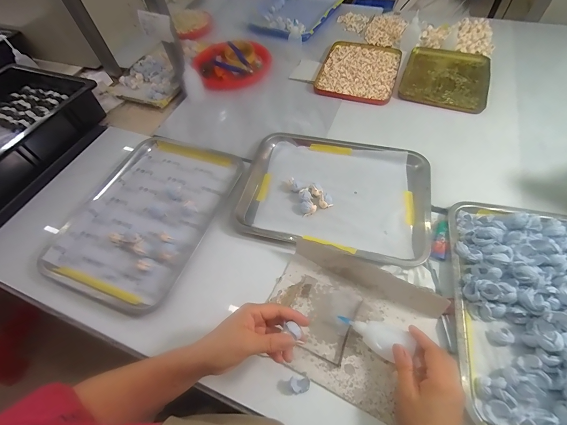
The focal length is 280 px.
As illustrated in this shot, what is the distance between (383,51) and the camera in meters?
0.825

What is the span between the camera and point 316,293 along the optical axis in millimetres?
443

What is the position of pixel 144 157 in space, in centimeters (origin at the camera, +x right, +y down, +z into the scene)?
(-31.1, -12.4, 62.9)

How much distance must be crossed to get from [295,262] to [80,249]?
398 millimetres

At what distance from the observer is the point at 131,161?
2.040 feet

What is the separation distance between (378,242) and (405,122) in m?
0.323

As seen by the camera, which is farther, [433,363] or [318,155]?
[318,155]

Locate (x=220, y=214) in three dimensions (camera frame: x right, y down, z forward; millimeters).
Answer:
(-120, 4, 533)

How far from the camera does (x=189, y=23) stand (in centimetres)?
94.3

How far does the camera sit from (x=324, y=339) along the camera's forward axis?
0.406m

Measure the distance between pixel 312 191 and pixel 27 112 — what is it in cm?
74.5

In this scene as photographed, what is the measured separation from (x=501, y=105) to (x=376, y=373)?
67.7 cm

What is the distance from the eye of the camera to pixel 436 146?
61.1cm

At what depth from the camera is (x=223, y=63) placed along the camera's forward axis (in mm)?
803

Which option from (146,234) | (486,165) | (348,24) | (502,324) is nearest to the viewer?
(502,324)

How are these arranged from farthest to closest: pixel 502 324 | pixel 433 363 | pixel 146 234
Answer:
pixel 146 234 > pixel 502 324 > pixel 433 363

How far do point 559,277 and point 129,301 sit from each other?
2.155 ft

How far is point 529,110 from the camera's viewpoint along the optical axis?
65.9 centimetres

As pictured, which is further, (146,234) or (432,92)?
(432,92)

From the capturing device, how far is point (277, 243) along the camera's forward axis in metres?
0.498

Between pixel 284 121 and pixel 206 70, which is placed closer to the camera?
pixel 284 121

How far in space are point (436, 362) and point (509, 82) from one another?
2.496 ft

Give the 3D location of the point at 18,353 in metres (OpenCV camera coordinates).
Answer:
(-1.143, 0.610, 1.209)
